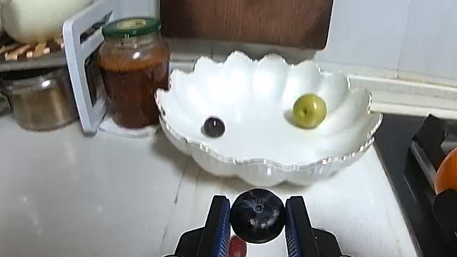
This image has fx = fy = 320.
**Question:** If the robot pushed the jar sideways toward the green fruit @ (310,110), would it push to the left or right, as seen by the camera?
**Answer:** Right

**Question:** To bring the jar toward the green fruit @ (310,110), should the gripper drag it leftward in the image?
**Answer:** No

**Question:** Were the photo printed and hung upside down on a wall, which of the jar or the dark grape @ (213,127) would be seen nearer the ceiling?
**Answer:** The dark grape

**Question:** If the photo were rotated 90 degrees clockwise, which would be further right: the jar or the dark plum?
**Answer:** The jar

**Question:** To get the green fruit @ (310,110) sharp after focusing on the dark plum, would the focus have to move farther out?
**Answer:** Yes

